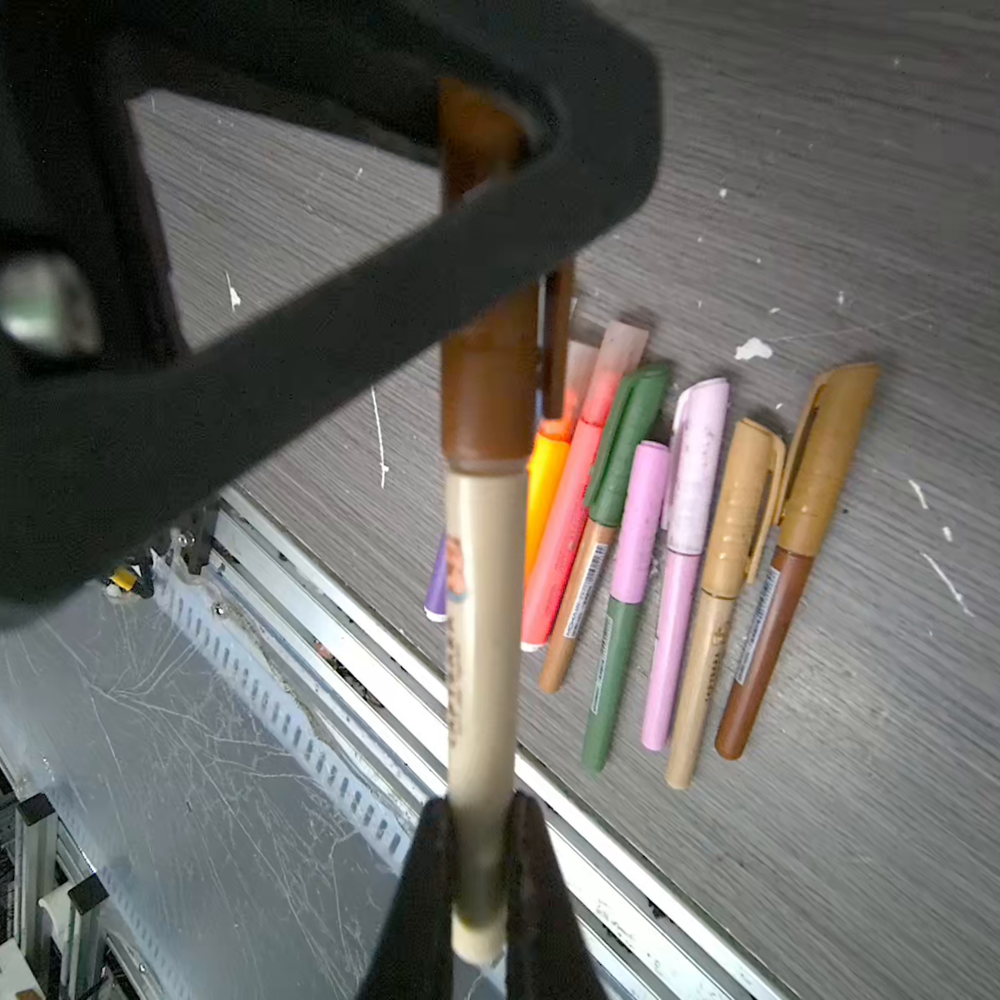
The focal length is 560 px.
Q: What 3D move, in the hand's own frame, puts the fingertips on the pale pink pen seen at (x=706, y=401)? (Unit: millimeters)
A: right by 72; up by 32; forward by 123
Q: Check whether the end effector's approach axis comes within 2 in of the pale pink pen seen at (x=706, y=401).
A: no
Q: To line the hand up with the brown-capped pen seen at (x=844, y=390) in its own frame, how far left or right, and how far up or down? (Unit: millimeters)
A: right by 105; up by 41
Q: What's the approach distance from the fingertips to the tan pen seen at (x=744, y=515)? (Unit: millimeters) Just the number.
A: 106
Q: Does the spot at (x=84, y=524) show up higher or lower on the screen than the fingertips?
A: higher
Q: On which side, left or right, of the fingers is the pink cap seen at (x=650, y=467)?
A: right
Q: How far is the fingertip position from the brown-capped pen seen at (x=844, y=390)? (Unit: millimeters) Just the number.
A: 153
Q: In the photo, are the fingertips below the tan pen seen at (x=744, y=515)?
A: yes
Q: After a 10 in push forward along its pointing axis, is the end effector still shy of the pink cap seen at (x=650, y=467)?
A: no
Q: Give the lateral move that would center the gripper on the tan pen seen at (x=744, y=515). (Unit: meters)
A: right by 0.08
